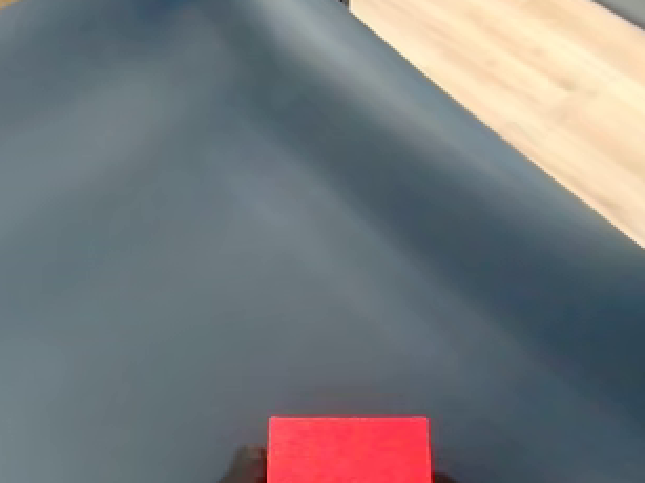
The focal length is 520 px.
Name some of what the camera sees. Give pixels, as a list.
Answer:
- wooden floor (553, 34)

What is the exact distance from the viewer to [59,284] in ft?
0.540

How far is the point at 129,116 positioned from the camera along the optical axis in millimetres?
201

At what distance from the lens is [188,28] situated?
0.227 meters

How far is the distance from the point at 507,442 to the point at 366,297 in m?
0.061

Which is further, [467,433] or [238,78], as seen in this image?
[238,78]

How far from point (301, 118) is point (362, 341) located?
3.59 inches

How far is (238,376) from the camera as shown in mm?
150

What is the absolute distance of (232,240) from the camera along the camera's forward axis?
0.175 metres

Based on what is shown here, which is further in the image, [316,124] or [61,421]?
[316,124]

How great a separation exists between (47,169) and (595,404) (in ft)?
0.642

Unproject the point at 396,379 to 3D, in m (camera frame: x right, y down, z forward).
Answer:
(0.022, 0.042, 0.151)

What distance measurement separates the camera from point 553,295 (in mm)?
167

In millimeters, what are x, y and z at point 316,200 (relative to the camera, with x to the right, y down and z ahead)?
(-2, -13, 185)

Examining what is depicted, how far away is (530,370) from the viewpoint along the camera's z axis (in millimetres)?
153

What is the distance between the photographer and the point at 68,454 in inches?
5.42

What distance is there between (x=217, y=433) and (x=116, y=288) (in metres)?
0.058
